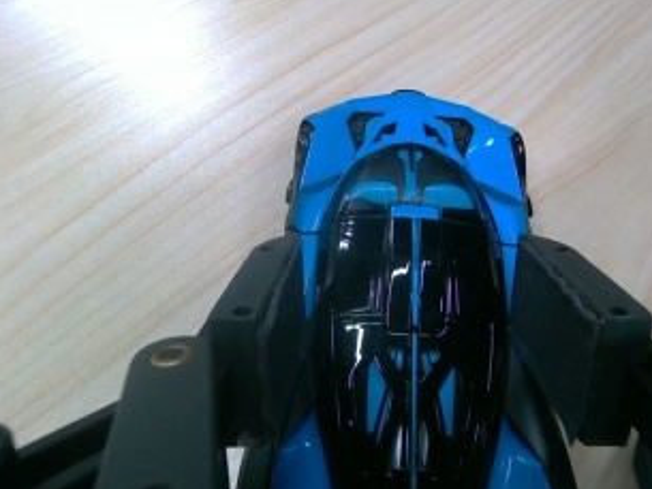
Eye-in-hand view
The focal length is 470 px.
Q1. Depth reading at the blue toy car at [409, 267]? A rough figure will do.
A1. Roughly 88 mm from the viewpoint.

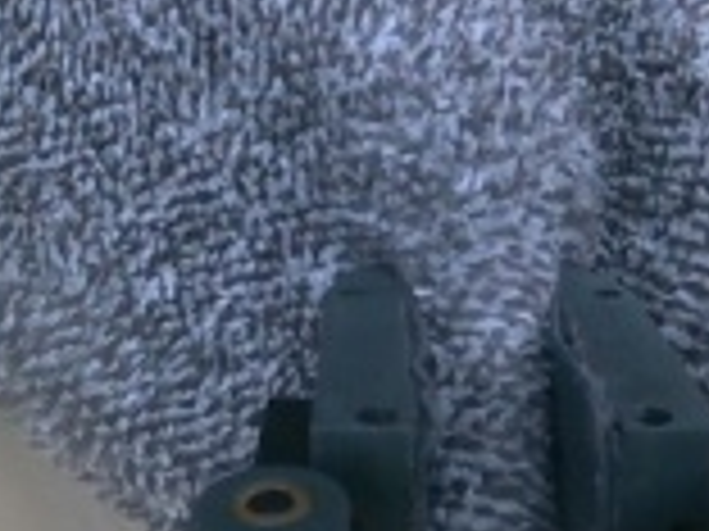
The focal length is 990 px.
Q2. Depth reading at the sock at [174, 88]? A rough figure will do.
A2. Roughly 106 mm from the viewpoint.

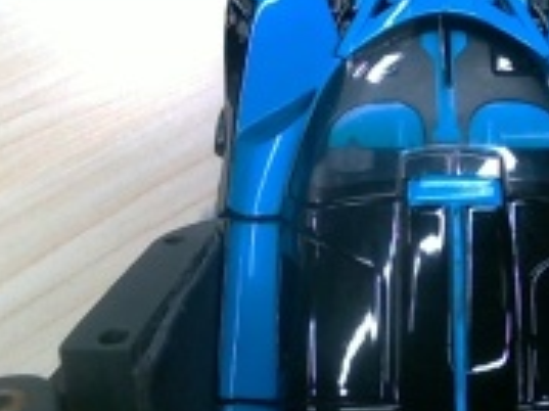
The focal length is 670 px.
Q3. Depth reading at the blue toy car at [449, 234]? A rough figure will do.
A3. Roughly 78 mm from the viewpoint.

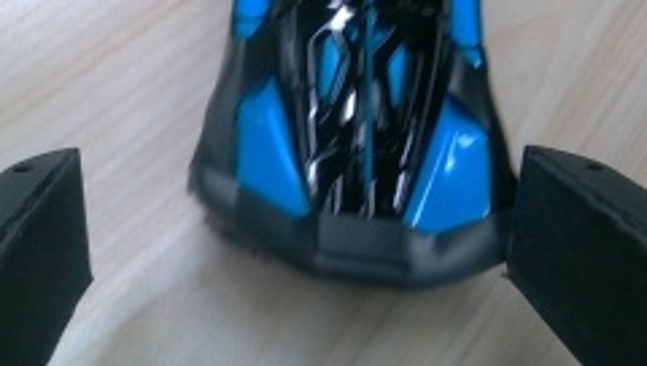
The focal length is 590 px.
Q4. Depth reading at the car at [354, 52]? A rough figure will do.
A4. Roughly 130 mm from the viewpoint.

